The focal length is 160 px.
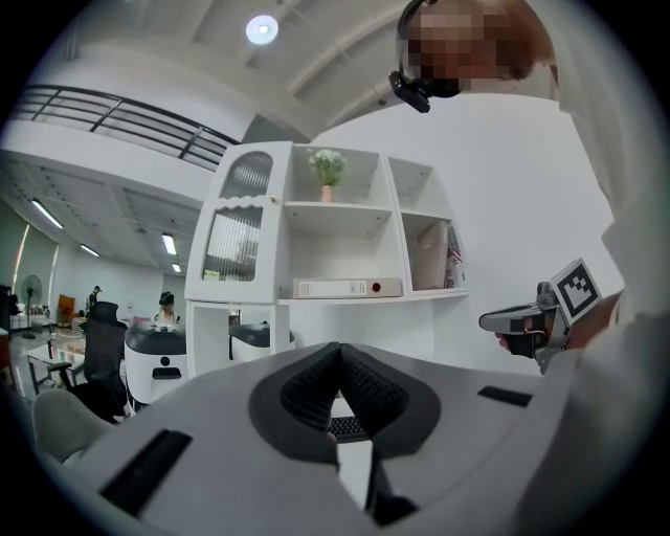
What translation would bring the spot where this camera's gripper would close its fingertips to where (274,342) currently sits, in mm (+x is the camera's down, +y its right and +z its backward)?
(155, -175, -277)

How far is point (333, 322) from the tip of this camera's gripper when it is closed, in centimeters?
115.8

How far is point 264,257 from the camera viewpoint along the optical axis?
0.42 metres

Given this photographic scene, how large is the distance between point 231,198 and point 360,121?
76.46 inches

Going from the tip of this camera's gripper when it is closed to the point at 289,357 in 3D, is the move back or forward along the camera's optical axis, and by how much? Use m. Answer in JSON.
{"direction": "back", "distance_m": 0.027}

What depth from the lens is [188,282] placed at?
14.88 inches

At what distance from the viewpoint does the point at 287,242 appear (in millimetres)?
583

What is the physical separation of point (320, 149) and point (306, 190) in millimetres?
200

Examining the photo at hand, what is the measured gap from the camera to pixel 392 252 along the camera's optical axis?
550 mm

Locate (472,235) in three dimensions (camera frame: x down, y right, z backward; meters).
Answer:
(-0.167, 0.728, -0.685)

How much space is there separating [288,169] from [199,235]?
1.285 ft

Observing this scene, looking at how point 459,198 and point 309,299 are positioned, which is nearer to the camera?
point 309,299

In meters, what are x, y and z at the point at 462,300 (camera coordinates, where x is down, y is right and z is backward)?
(0.142, 0.509, -0.534)

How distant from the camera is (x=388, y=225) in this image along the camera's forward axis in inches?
22.36

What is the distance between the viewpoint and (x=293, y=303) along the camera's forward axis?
0.42 meters

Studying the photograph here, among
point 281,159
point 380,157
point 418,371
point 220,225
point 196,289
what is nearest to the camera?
point 418,371

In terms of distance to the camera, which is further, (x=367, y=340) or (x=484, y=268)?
(x=367, y=340)

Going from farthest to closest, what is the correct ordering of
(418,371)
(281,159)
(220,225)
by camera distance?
(281,159) → (220,225) → (418,371)

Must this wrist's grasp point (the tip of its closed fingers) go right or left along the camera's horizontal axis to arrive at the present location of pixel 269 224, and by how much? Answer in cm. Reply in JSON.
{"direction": "left", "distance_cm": 21.0}

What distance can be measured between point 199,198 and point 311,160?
1.68 metres

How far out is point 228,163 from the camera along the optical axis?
0.49m

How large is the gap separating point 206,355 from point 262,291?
326 mm

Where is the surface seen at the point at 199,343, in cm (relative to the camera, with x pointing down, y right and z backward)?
(24.5, -43.1, -37.4)

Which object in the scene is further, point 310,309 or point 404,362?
point 310,309

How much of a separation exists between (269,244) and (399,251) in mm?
408

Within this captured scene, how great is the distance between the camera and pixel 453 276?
53.2 centimetres

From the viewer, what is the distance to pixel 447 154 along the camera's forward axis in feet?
2.65
